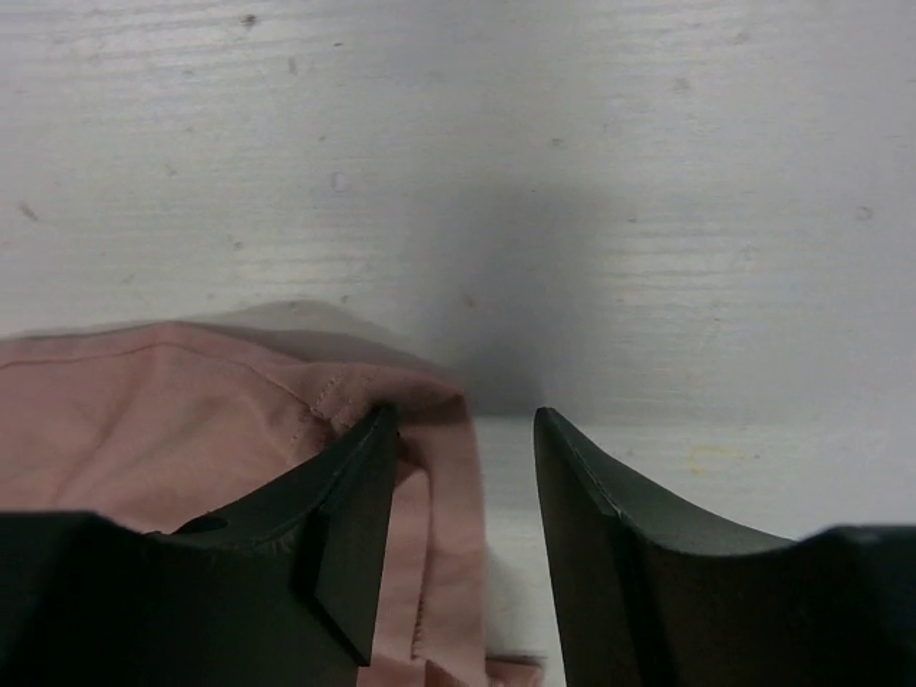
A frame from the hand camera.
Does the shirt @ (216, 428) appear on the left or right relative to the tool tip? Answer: The answer is left.
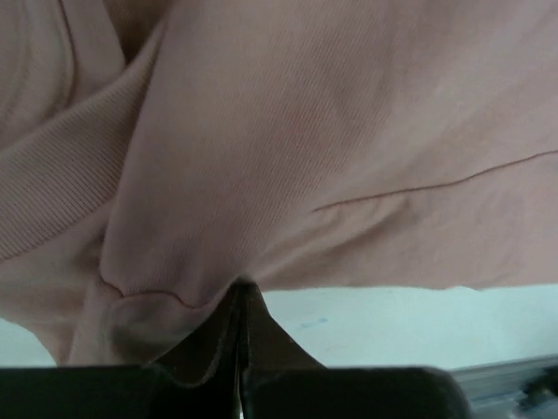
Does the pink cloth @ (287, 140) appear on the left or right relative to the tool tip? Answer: The answer is right.
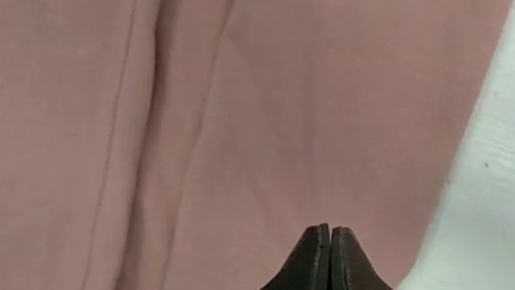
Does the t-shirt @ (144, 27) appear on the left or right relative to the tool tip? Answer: The answer is left.
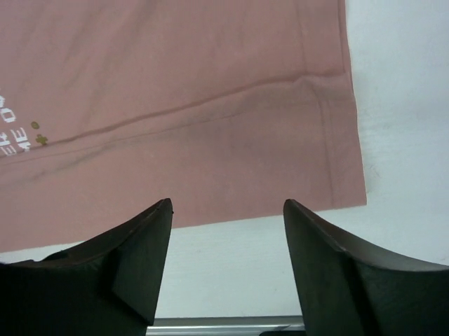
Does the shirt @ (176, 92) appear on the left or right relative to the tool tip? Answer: The answer is left.
